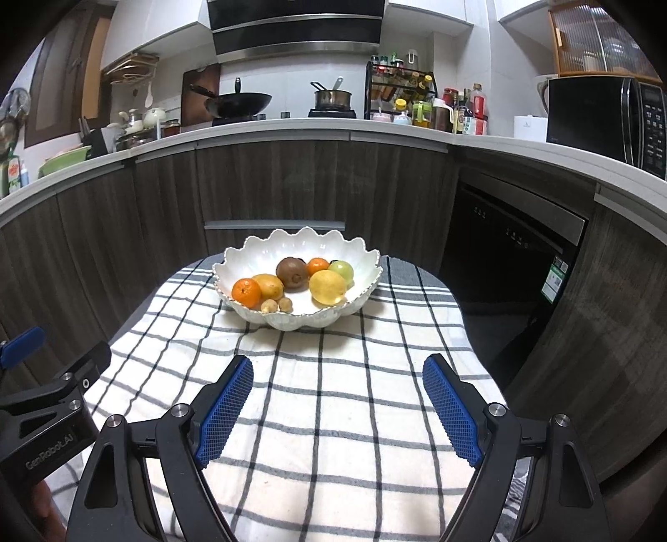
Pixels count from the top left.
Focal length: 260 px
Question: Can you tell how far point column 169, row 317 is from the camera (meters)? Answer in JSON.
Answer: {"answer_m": 0.38}

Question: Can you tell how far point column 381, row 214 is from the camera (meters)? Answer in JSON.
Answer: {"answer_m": 0.92}

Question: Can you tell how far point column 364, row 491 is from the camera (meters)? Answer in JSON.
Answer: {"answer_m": 0.18}

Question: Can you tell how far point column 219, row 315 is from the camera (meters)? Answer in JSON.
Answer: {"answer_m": 0.39}

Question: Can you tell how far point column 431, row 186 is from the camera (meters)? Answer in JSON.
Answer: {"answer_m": 0.85}

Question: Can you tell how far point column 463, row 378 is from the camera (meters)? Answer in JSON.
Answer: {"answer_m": 0.30}

